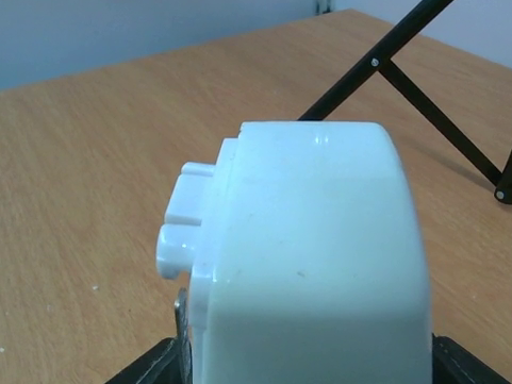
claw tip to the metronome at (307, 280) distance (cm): 4.1
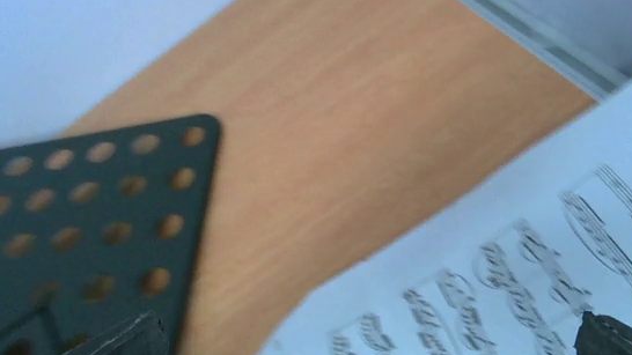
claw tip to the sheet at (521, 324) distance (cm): 13.1
